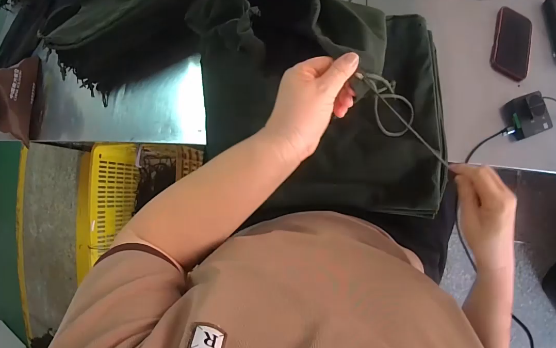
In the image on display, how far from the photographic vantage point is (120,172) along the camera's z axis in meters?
1.173

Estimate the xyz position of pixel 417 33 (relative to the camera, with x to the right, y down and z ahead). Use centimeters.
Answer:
(21.0, -21.3, 41.1)

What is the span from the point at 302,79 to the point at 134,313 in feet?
0.875

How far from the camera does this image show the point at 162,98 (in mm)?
607

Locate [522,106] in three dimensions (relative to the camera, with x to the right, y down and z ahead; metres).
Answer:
(0.412, -0.115, 0.408)

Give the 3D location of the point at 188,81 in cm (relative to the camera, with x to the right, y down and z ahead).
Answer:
(-17.7, -18.3, 59.3)

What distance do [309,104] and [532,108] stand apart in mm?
416

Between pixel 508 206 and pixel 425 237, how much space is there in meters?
0.208

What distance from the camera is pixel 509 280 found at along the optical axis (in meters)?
0.295

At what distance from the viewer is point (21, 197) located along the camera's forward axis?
5.045ft

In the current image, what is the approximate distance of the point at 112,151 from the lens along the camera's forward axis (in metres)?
1.062

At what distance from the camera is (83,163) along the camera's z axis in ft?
4.465

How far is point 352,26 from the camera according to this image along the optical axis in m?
0.366

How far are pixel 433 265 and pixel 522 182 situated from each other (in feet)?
2.603

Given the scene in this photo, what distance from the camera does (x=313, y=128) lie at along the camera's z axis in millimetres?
319

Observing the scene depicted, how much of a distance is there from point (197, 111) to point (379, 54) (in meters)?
0.366

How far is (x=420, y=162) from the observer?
0.435 m

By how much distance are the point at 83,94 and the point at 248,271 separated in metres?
0.672
